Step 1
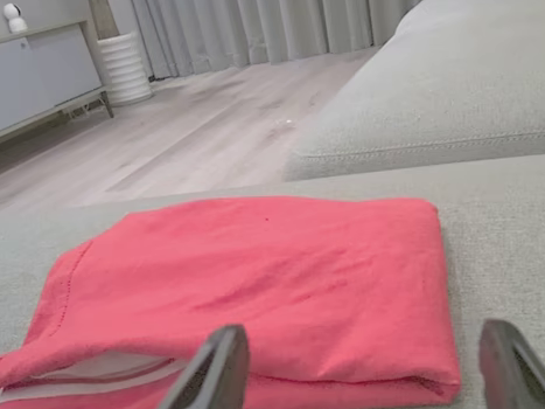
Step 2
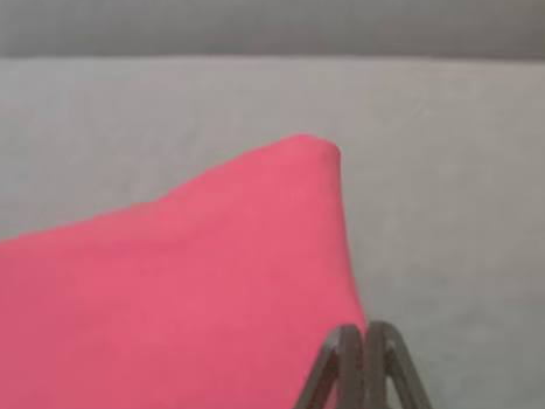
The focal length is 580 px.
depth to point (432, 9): 46 cm
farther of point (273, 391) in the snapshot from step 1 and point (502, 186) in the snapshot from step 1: point (502, 186) in the snapshot from step 1
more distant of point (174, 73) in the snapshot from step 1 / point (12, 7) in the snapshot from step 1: point (174, 73) in the snapshot from step 1
